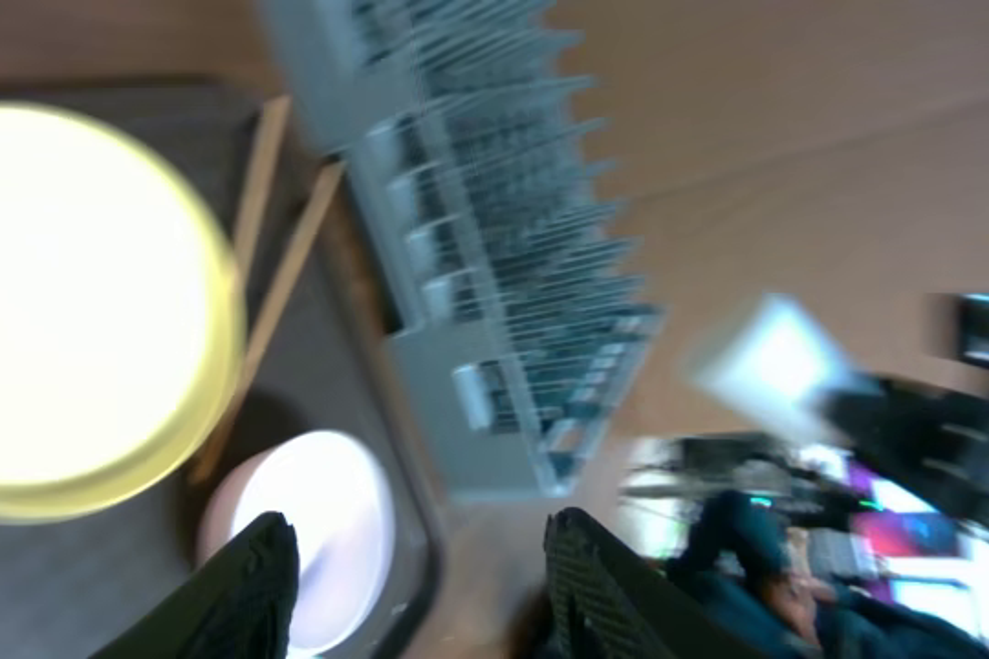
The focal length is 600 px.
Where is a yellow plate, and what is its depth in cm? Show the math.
Position in the image: (33, 302)
Endpoints: (34, 105), (34, 520)
Size in the image = 520 − 105 = 415 px
Real size ≈ 18.8 cm
Depth = focal length × real size ÷ size in the image = 600 × 18.8 ÷ 415 = 27.2 cm
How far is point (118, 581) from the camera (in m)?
0.29
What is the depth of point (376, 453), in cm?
45.5
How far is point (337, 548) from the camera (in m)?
0.38
